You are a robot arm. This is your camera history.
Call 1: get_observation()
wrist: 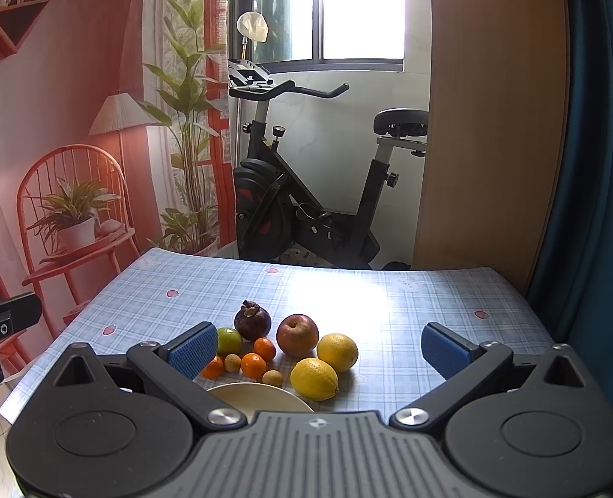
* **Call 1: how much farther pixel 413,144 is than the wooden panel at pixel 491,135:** 0.42 m
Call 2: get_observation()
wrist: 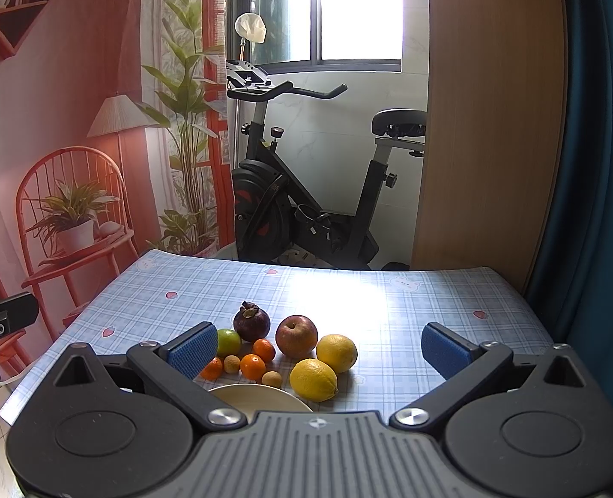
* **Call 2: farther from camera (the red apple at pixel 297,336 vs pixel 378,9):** pixel 378,9
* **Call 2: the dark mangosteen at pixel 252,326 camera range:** 0.50 m
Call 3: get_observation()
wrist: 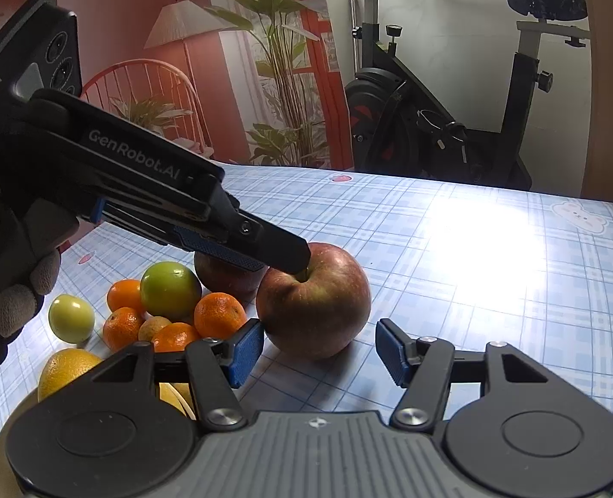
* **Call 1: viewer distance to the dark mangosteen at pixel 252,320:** 0.50 m
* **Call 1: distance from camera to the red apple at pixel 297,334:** 0.46 m
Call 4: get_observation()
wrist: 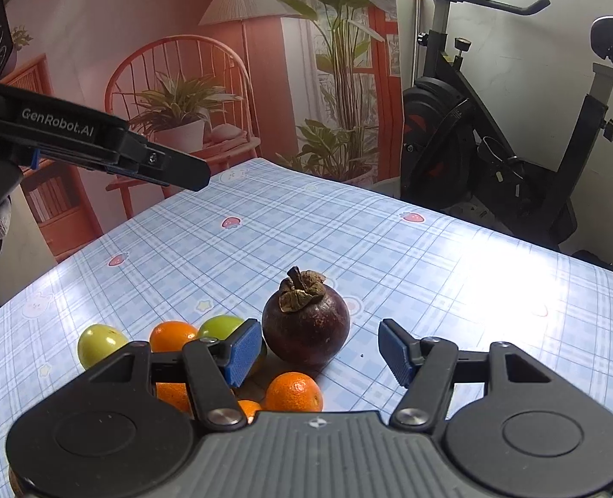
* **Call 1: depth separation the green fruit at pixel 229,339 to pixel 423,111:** 0.42 m
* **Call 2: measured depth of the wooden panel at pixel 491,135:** 0.59 m
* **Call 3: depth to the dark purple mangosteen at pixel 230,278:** 0.23 m
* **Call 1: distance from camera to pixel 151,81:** 0.93 m
